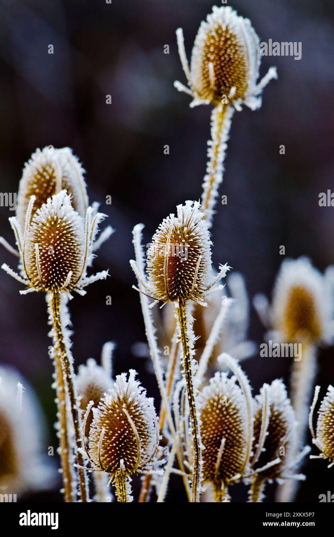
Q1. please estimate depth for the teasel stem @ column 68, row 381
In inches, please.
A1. 19.9 inches

